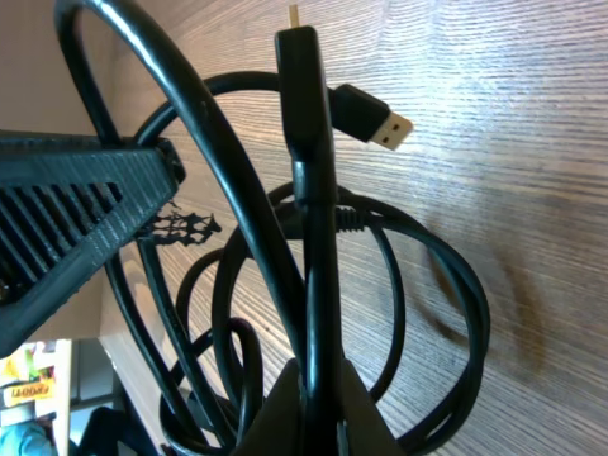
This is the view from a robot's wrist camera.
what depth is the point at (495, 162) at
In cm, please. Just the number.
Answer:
17.6
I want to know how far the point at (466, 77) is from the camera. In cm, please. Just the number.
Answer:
18.7
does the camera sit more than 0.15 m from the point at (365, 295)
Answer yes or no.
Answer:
yes
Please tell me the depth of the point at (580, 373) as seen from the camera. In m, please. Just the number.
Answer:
0.150
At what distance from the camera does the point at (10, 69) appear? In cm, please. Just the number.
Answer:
62.9
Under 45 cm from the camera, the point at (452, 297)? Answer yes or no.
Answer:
yes
